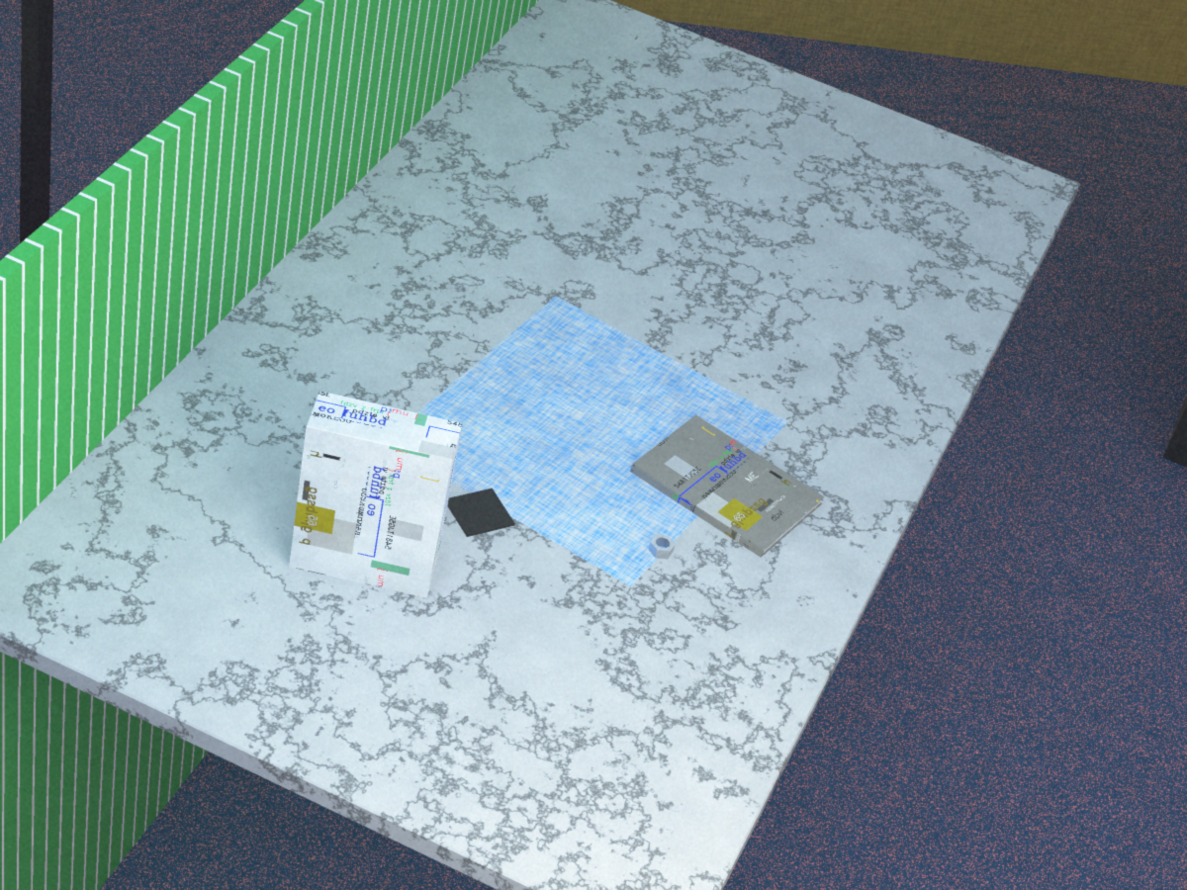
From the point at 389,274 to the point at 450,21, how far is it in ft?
1.422

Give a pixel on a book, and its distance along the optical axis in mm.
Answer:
(727,485), 2738 mm

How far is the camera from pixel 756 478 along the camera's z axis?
275.6 cm

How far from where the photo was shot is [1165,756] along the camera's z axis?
3.820 m

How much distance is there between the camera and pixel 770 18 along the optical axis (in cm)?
528.4

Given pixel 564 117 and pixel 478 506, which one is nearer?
pixel 478 506

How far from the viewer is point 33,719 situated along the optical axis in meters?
2.769

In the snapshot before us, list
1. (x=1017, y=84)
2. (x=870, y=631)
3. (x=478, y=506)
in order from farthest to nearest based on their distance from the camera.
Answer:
(x=1017, y=84) → (x=870, y=631) → (x=478, y=506)

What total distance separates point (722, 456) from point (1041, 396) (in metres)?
1.859

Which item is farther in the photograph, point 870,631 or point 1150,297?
point 1150,297

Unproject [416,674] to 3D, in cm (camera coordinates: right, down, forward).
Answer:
(-19.0, 24.7, 244.5)

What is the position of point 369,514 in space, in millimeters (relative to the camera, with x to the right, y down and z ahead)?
(-242, 75, 2458)

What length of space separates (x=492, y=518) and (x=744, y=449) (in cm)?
34.9

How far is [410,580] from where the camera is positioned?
251.6cm

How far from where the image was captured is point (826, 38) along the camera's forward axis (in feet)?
17.481

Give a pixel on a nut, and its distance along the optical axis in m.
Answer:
[664,543], 2.654 m

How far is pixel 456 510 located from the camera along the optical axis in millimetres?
2636

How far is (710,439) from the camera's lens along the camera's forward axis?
9.165 feet

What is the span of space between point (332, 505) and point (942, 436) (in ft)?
2.792
